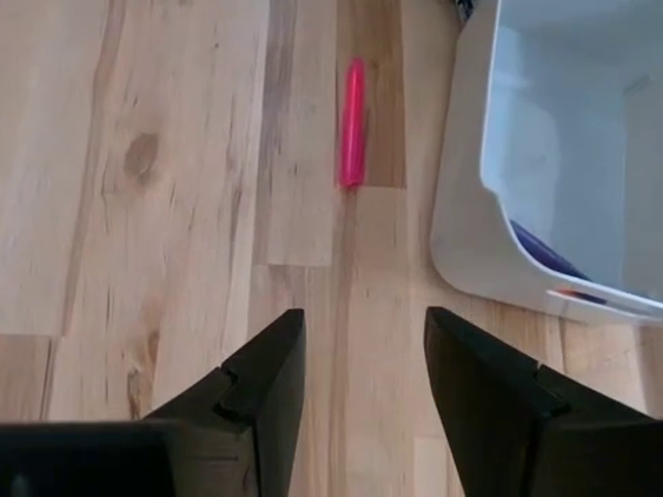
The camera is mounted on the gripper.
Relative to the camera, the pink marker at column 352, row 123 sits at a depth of 26.8cm.
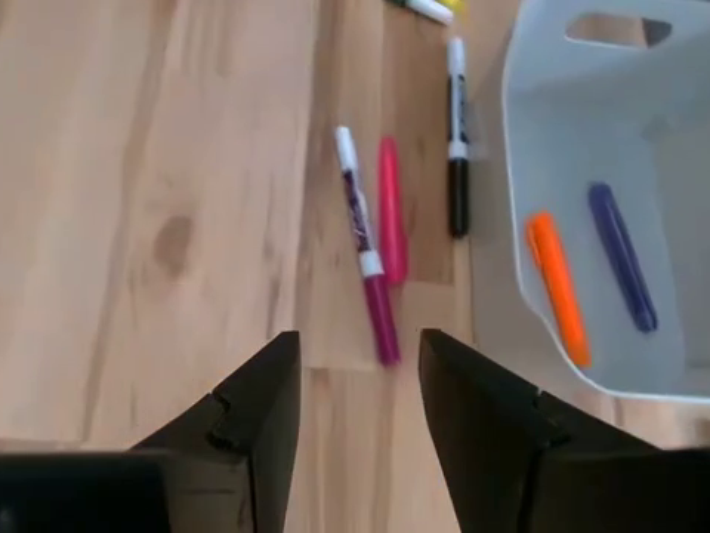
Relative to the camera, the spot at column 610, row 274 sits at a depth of 28.5cm.
